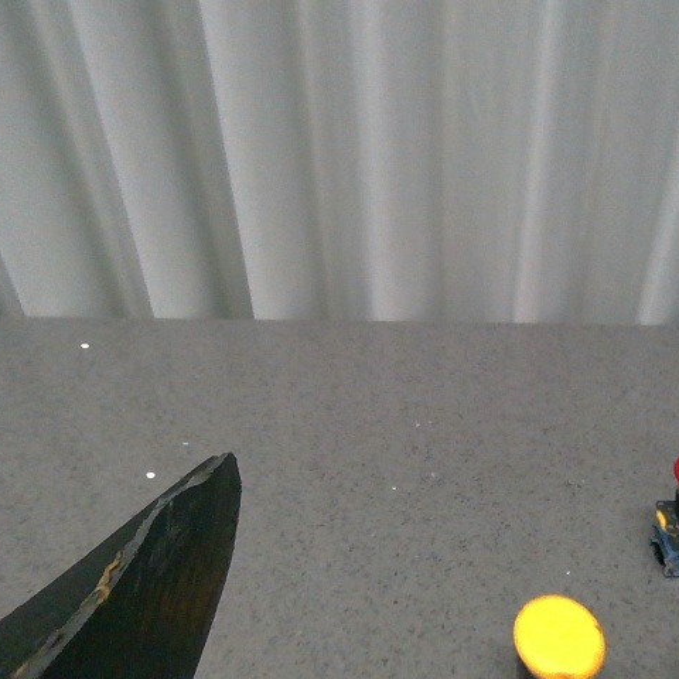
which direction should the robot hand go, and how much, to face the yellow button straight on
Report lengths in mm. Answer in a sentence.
In the plane normal to the approach direction, the tool must move to align with the yellow button by 54 mm right and 155 mm down.
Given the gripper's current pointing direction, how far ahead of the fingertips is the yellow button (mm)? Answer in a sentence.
Moving straight along its axis, the tool tip reaches the level of the yellow button after 63 mm.
